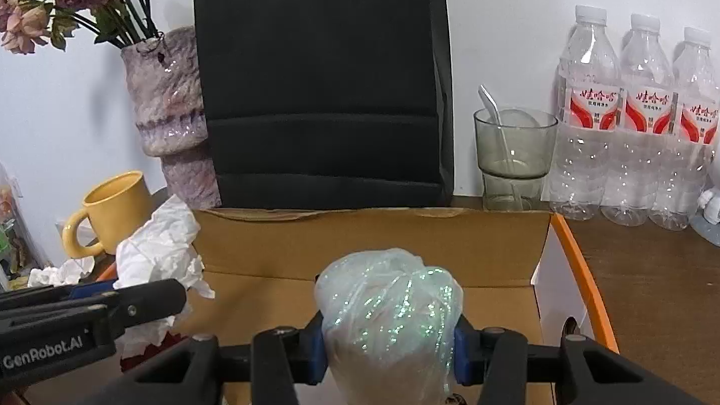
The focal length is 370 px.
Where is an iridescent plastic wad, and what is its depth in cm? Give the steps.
Location: (389, 305)
Edge pixels: (323, 331), (453, 331)
Size in the image = 453 - 323 = 130 px
Physical size ≈ 4.2 cm
Distance from the camera = focal length * physical size / size in the image = 370 * 4.2 / 130 = 12.0 cm
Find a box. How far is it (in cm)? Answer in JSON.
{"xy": [579, 265], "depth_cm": 19.6}
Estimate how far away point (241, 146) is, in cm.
36.4
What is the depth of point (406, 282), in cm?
12.5
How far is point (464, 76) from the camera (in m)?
0.379
